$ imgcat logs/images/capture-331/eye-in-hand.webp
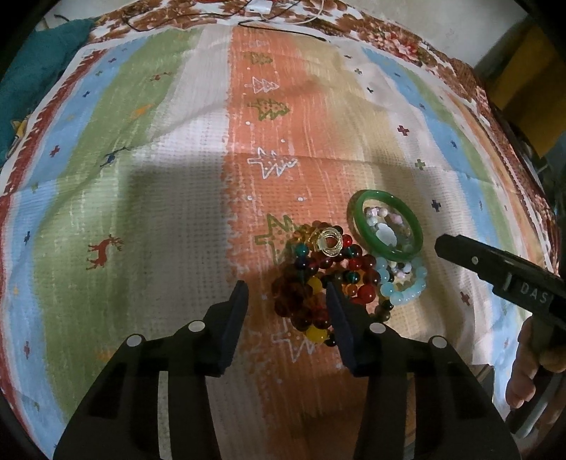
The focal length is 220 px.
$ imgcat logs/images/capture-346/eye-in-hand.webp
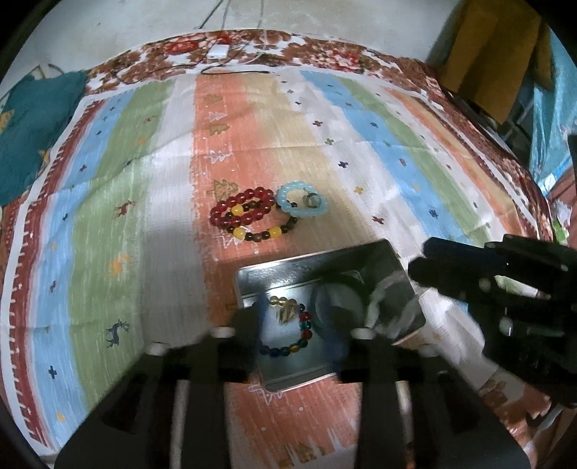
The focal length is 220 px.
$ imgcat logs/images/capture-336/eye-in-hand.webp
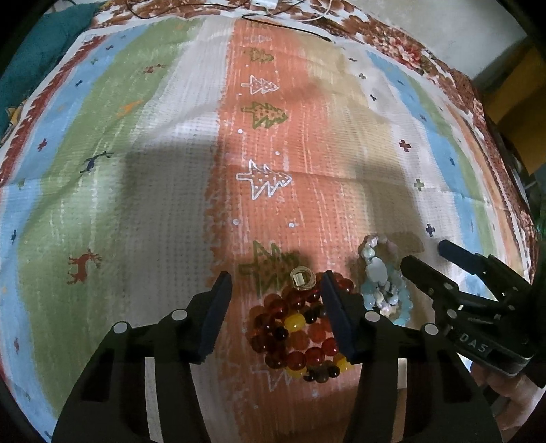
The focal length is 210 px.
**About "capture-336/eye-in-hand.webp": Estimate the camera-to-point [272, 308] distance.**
about 0.128 m

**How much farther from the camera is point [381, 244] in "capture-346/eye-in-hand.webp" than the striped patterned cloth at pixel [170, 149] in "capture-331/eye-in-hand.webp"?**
0.040 m

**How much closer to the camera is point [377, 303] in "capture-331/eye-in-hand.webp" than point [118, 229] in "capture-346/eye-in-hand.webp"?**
0.057 m

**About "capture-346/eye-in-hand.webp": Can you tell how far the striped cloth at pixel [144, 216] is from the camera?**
about 0.228 m

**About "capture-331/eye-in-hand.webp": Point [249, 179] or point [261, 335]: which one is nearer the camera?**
point [261, 335]

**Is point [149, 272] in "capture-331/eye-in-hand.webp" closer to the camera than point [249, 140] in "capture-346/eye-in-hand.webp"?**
yes

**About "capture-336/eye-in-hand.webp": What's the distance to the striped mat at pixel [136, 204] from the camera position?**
about 0.124 m

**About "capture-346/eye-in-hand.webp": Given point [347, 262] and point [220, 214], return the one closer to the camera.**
point [347, 262]

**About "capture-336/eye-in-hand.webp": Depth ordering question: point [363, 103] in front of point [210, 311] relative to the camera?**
no

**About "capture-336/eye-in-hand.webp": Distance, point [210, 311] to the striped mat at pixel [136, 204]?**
about 0.098 m

